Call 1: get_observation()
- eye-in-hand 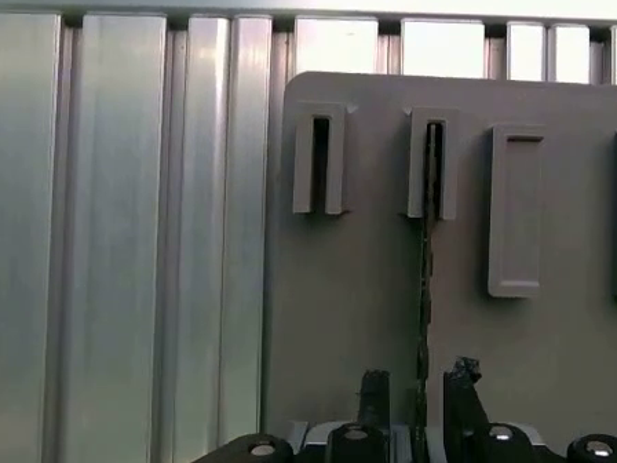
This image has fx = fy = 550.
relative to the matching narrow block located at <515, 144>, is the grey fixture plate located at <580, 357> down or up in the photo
Down.
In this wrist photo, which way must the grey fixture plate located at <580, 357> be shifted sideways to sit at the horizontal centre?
Left.
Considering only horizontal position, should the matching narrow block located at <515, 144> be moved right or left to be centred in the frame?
Left.
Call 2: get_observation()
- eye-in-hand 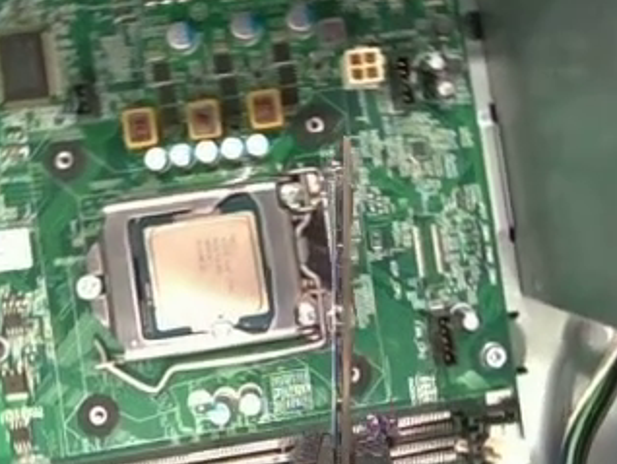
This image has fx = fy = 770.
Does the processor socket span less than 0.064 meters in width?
Yes.
